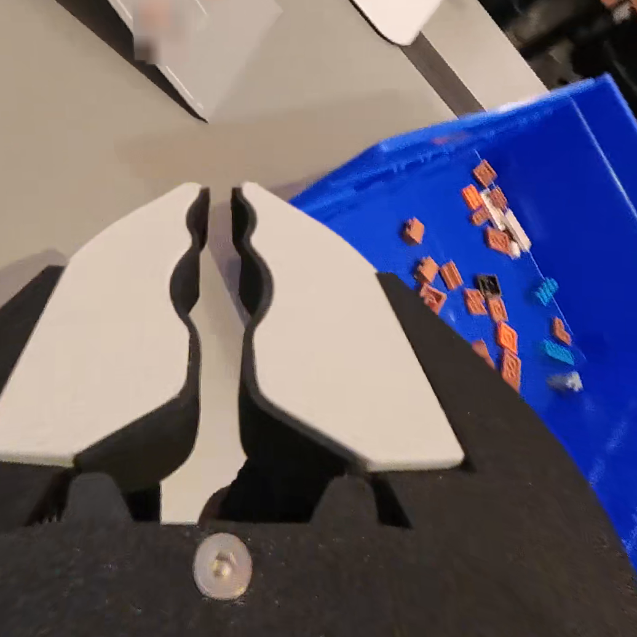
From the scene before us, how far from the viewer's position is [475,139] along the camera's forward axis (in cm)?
30.9

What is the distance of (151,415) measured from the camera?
0.227 feet

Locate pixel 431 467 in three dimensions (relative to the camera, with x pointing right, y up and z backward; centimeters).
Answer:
(1.3, -1.8, -7.3)

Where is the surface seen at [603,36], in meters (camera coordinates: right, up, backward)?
(1.021, 1.048, -1.872)

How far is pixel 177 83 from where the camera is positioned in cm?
23.6

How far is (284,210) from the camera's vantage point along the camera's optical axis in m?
0.112

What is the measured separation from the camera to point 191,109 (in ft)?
0.822

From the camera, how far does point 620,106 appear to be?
0.362 m

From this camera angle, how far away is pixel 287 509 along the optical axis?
23.7 centimetres

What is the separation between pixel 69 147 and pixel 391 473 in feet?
0.670

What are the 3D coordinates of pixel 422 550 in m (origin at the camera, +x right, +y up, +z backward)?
(0.010, -0.023, -0.061)

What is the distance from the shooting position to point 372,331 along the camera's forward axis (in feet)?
0.290

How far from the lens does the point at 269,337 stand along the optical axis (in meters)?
0.083
